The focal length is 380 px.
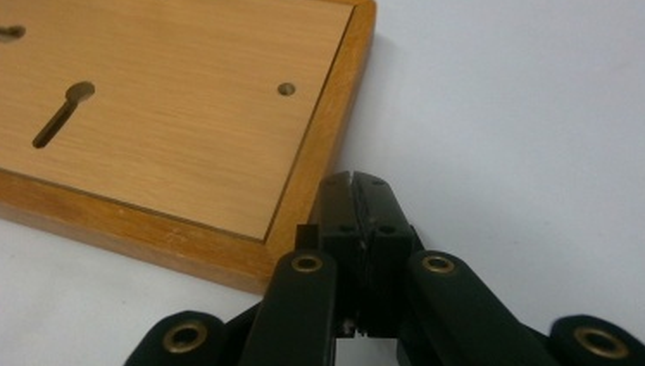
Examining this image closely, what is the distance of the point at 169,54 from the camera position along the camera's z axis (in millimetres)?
131

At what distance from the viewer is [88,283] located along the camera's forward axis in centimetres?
11.1

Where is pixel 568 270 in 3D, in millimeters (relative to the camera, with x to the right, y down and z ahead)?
(75, 27, 116)

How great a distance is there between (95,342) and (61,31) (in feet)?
0.367

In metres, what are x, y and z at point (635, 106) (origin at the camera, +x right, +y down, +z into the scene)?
(0.122, -0.030, 0.149)

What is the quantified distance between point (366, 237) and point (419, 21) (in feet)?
0.446

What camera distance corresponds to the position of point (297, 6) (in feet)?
0.477

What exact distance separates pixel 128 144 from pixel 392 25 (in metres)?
0.127

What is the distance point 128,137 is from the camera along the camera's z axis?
0.366ft

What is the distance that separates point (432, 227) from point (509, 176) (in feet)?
0.116

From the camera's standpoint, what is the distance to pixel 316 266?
0.229 ft

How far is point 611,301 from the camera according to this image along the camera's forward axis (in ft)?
0.363

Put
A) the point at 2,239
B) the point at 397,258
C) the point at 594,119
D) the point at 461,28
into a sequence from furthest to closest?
1. the point at 461,28
2. the point at 594,119
3. the point at 2,239
4. the point at 397,258

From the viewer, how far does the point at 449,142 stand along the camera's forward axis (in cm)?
14.0

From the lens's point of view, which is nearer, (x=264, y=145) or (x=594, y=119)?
(x=264, y=145)

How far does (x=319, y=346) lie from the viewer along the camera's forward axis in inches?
2.04

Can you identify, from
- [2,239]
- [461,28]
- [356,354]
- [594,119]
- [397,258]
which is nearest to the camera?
[397,258]

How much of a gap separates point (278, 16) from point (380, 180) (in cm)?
8.4

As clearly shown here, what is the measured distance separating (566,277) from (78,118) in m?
0.159

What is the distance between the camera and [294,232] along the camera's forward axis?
8.8 cm

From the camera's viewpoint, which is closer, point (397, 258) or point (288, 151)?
point (397, 258)

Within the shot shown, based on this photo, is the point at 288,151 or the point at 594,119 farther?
the point at 594,119

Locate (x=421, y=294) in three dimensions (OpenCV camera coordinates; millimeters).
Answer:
(17, 19, 65)
